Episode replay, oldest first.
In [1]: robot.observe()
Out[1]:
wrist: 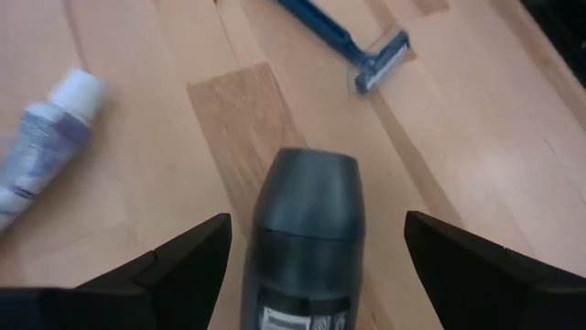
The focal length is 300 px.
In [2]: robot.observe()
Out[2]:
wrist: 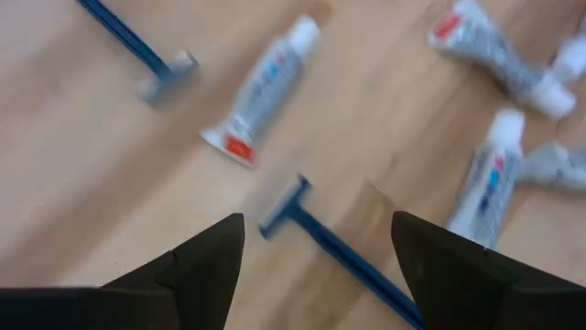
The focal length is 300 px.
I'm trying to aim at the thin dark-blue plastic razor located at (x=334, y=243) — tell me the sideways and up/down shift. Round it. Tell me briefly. Roughly 1 centimeter to the right and 5 centimeters down.
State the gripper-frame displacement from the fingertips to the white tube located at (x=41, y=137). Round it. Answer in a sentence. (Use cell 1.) Move the gripper 11 centimeters to the left, 3 centimeters up and 2 centimeters forward.
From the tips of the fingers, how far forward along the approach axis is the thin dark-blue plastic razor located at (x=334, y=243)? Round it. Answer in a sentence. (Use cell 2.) It's 5 centimeters.
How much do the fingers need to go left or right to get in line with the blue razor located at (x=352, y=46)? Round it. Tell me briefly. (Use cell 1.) Probably 2 centimeters to the right.
